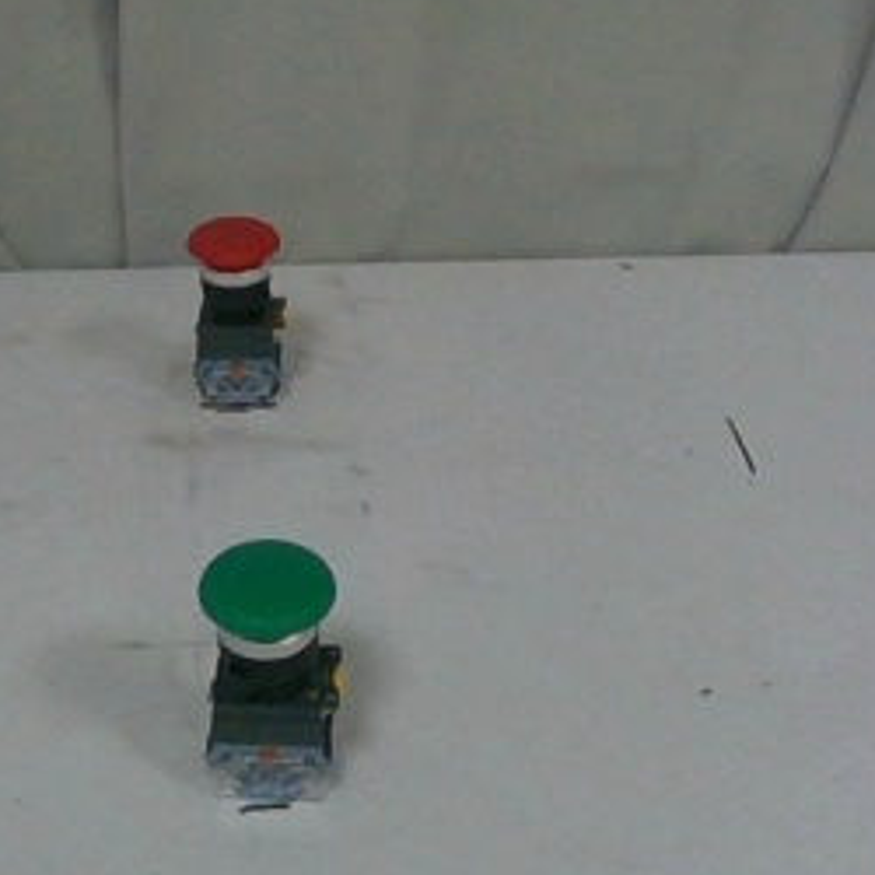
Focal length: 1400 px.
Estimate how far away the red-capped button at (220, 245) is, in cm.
57.3
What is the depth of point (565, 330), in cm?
64.2
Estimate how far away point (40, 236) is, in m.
0.69
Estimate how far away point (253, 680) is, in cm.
38.7
